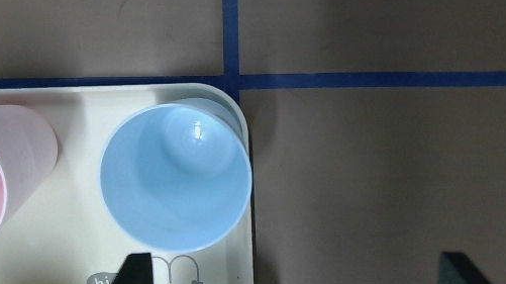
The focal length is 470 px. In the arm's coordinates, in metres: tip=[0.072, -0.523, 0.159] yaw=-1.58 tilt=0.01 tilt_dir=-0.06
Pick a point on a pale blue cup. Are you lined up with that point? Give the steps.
Pale blue cup: at (175, 167)
Spot straight below the gripper: (284, 153)
Offset right in the image ≈ -0.074 m
Offset up in the image ≈ -0.007 m
Image right, in the arm's axes = (cos(yaw), sin(yaw)) = (cos(-1.58), sin(-1.58)) = (-0.009, -1.000)
Image up, in the arm's axes = (-sin(yaw), cos(yaw)) = (1.000, -0.009)
Move = offset right × image right + offset up × image up = -0.074 × (-0.009, -1.000) + (-0.007) × (1.000, -0.009) = (-0.006, 0.074) m
Target = tip + move = (0.072, -0.523) + (-0.006, 0.074) = (0.066, -0.449) m
Distance to move = √((-0.006)² + 0.074²) = 0.074 m
Lined up (within 0.02 m)? 0.074 ≥ 0.02, so no
